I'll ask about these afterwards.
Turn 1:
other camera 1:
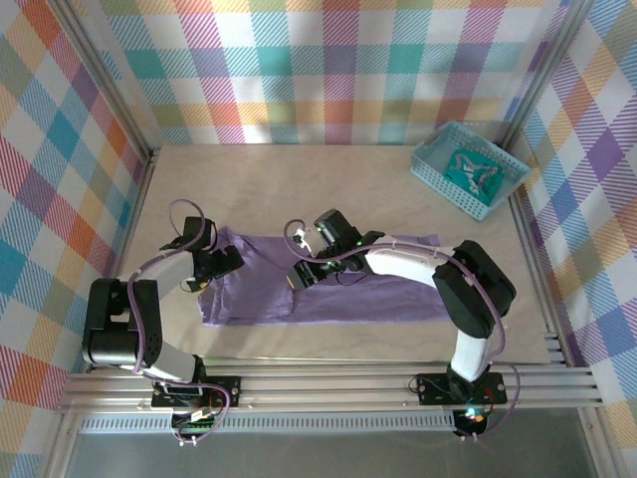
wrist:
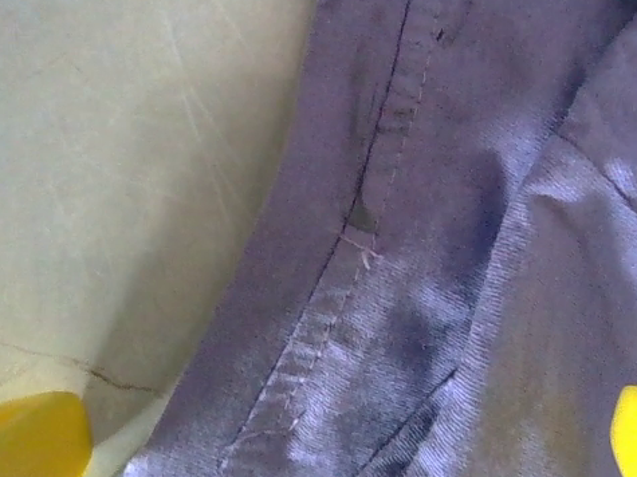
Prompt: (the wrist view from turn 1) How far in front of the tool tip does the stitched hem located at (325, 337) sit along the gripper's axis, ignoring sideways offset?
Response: about 1.0 cm

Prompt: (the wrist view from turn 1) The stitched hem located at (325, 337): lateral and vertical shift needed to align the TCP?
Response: left: 0.4 cm; up: 1.0 cm

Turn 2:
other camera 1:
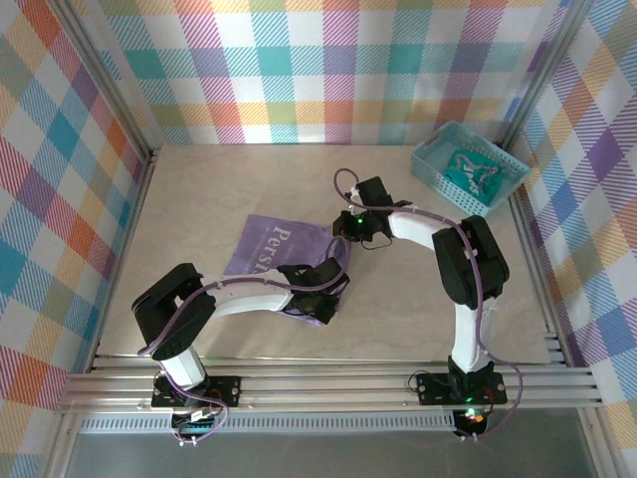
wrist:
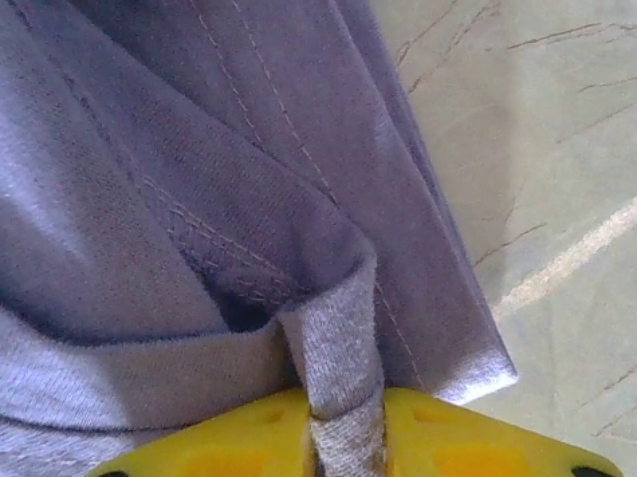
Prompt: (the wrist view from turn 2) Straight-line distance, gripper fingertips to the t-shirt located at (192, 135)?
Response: about 5.5 cm

